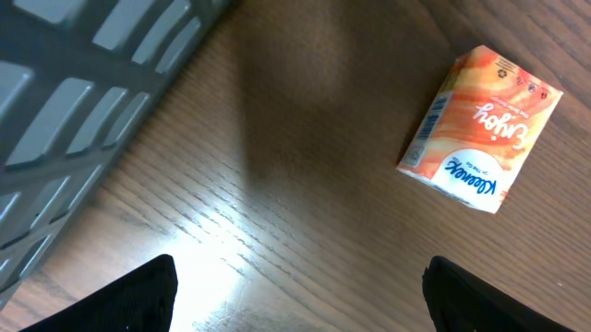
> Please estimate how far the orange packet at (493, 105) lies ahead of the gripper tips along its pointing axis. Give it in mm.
81 millimeters
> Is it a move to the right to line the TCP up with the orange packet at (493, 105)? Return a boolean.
True
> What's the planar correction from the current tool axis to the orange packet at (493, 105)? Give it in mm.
102 millimeters right, then 33 millimeters up
